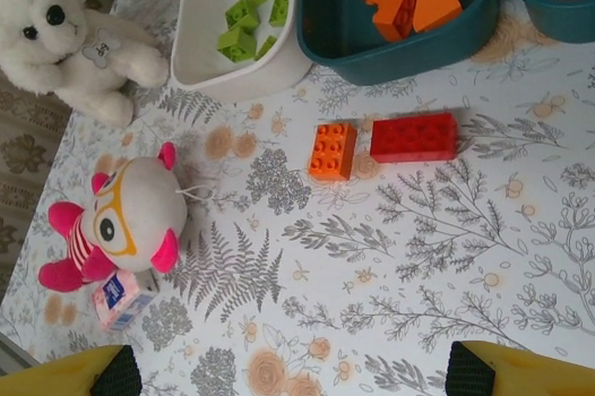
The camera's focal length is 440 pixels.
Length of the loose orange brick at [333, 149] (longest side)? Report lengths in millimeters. 53
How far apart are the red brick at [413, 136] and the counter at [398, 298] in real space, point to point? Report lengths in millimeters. 126
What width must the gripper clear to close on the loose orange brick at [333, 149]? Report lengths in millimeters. 36
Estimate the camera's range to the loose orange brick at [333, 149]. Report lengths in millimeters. 387
